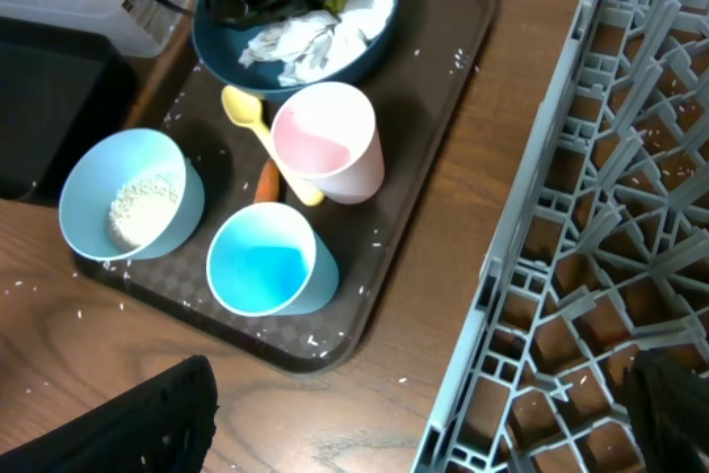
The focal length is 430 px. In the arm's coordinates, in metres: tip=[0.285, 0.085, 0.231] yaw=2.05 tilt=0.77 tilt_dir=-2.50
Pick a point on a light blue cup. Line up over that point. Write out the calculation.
Light blue cup: at (137, 153)
Spot straight below the gripper: (453, 385)
Offset right in the picture ≈ -0.290 m
Offset up in the picture ≈ 0.196 m
Picture right, in the arm's axes = (cos(yaw), sin(yaw)) = (cos(2.05), sin(2.05)) = (-0.461, 0.887)
Picture up, in the arm's axes = (-sin(yaw), cos(yaw)) = (-0.887, -0.461)
Move = offset right * picture right + offset up * picture up = -0.290 * (-0.461, 0.887) + 0.196 * (-0.887, -0.461) = (-0.040, -0.348) m
New position = tip + move = (0.285, 0.085) + (-0.040, -0.348) = (0.245, -0.263) m
Length of the move = sqrt((-0.040)^2 + (-0.348)^2) = 0.350 m
Lined up before moving (within 0.02 m)? 0.350 >= 0.02, so no
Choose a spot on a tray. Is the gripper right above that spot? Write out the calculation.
Tray: at (414, 84)
Spot straight below the gripper: (453, 385)
Offset right in the picture ≈ -0.037 m
Offset up in the picture ≈ 0.264 m
Picture right, in the arm's axes = (cos(yaw), sin(yaw)) = (cos(2.05), sin(2.05)) = (-0.461, 0.887)
Picture up, in the arm's axes = (-sin(yaw), cos(yaw)) = (-0.887, -0.461)
Move = offset right * picture right + offset up * picture up = -0.037 * (-0.461, 0.887) + 0.264 * (-0.887, -0.461) = (-0.217, -0.155) m
New position = tip + move = (0.285, 0.085) + (-0.217, -0.155) = (0.068, -0.070) m
Length of the move = sqrt((-0.217)^2 + (-0.155)^2) = 0.267 m
Lined up (within 0.02 m)? 0.267 >= 0.02, so no
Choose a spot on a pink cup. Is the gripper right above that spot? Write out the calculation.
Pink cup: at (324, 132)
Spot straight below the gripper: (453, 385)
Offset right in the picture ≈ -0.102 m
Offset up in the picture ≈ 0.190 m
Picture right, in the arm's axes = (cos(yaw), sin(yaw)) = (cos(2.05), sin(2.05)) = (-0.461, 0.887)
Picture up, in the arm's axes = (-sin(yaw), cos(yaw)) = (-0.887, -0.461)
Move = offset right * picture right + offset up * picture up = -0.102 * (-0.461, 0.887) + 0.190 * (-0.887, -0.461) = (-0.122, -0.178) m
New position = tip + move = (0.285, 0.085) + (-0.122, -0.178) = (0.163, -0.093) m
Length of the move = sqrt((-0.122)^2 + (-0.178)^2) = 0.216 m
Lined up (within 0.02 m)? 0.216 >= 0.02, so no
